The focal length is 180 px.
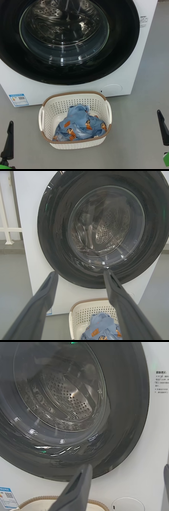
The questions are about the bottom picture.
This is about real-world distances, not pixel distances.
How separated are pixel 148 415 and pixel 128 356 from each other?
5.54 inches

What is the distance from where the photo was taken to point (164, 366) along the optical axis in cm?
34.8

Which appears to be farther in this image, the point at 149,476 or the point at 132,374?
the point at 149,476

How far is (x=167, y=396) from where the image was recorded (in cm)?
36.9

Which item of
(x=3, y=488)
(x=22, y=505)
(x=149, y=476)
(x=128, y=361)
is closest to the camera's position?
(x=128, y=361)

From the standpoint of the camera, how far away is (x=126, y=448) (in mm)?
400

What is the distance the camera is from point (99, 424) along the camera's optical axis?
1.522 ft

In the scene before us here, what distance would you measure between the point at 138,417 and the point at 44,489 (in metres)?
0.399

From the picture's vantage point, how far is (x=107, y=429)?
42.7 centimetres

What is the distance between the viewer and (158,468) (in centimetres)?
44.8

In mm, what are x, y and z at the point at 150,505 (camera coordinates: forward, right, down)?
(513, 193, 238)

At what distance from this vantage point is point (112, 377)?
0.366 m

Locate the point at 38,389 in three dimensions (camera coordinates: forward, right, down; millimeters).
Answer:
(514, -117, -93)

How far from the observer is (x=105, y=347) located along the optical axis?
0.343m

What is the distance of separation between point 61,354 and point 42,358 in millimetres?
54

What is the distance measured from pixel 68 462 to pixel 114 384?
0.231m

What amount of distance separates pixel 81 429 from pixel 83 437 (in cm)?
2.5

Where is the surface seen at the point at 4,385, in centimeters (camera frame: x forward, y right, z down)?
(50.7, -19.5, -10.0)

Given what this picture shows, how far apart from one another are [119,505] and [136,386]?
1.259 ft

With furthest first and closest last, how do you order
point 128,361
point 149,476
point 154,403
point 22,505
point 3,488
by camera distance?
point 3,488 → point 22,505 → point 149,476 → point 154,403 → point 128,361

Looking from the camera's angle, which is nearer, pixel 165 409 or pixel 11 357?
pixel 165 409

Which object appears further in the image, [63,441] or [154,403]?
[63,441]

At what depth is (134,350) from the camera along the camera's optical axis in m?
0.311
